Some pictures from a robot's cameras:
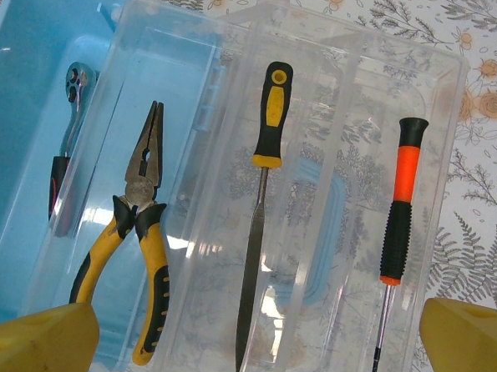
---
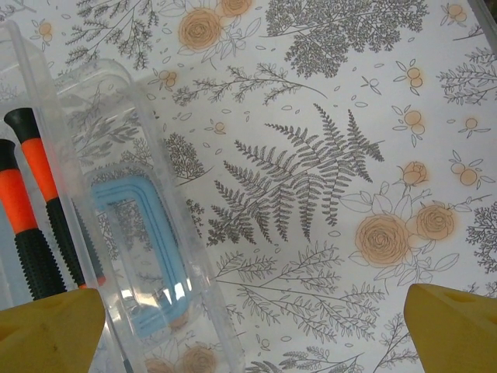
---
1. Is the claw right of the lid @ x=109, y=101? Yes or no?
Yes.
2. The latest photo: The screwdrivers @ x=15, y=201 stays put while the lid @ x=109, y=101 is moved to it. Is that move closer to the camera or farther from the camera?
closer
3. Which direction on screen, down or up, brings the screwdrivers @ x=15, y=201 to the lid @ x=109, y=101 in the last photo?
up
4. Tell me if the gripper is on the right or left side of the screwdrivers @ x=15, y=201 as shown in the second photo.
right
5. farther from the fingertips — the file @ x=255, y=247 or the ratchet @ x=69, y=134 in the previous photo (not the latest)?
ratchet
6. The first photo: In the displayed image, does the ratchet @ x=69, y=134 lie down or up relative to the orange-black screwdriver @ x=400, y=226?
up
